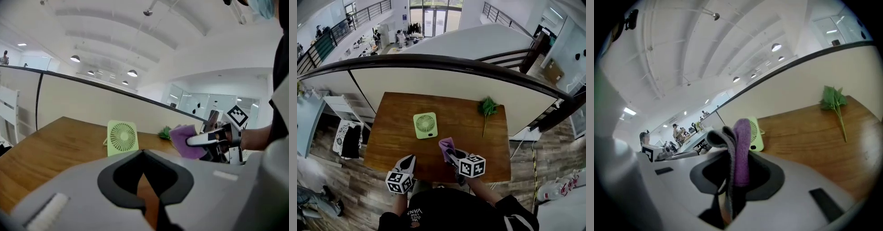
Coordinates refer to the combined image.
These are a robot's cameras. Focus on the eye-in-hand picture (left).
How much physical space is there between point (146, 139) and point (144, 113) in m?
0.208

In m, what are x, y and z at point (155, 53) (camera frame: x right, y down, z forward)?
(0.558, -3.035, 3.222)

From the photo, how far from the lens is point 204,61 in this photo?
1600mm

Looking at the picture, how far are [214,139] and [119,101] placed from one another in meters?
0.539

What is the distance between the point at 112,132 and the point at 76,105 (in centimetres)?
38.6

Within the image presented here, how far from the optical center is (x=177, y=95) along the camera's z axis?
13.530 feet

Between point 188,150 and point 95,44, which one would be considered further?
point 95,44

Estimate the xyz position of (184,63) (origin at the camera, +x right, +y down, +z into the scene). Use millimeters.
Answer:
(1415, -1822, 2283)

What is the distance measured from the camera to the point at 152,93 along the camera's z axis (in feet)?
14.460

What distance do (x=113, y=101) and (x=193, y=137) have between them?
506 mm

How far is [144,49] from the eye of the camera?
3087 mm

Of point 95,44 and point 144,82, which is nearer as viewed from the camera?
point 95,44

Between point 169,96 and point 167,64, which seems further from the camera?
point 169,96

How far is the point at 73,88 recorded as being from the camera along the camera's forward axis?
0.403m

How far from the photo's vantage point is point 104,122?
52.9 cm

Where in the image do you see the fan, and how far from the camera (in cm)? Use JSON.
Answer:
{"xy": [122, 137], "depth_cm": 30.2}

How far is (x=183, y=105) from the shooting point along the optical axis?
4318 mm

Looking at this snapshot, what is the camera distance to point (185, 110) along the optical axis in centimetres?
421.5
